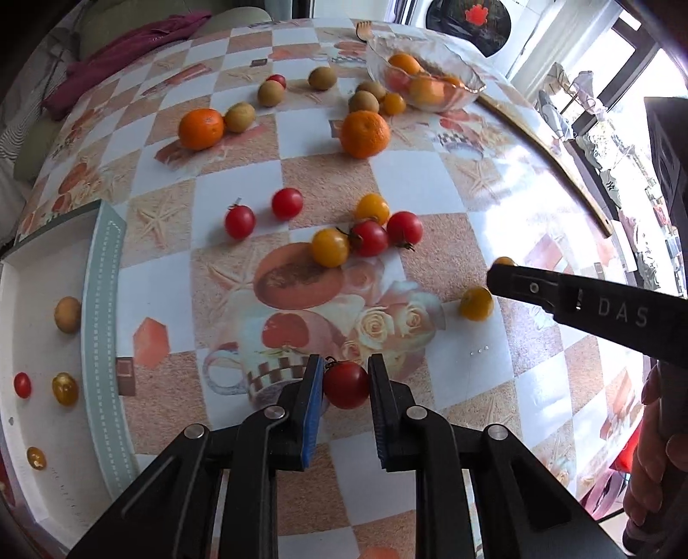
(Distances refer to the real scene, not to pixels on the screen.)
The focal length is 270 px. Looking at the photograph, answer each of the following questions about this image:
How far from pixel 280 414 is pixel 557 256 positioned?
25.4 cm

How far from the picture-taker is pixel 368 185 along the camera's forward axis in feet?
0.576

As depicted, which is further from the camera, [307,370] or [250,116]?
[250,116]

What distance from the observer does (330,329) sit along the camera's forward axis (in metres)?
0.146

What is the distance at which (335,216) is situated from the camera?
0.542 feet

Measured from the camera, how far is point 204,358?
0.132m

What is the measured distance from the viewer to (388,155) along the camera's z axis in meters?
0.186

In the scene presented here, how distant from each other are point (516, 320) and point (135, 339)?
0.258 meters

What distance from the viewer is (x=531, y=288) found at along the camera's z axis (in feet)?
0.359

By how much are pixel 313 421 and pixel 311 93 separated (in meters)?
0.264

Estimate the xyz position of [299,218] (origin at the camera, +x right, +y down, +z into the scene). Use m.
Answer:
(-0.030, -0.048, 0.162)

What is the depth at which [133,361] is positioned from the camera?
0.404ft

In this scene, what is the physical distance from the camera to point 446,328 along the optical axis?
0.154m

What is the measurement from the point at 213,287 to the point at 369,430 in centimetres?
12.1

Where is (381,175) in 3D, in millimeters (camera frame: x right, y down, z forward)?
(26, -87, 180)

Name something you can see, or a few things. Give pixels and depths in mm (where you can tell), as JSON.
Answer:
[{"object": "white tray", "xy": [103, 301]}, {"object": "loose yellow tomato", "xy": [476, 303], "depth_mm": 144}, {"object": "red cherry tomato", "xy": [346, 387], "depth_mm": 107}]

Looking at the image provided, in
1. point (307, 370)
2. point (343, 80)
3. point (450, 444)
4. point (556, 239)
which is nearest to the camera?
point (450, 444)

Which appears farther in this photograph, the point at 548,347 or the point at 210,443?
the point at 548,347
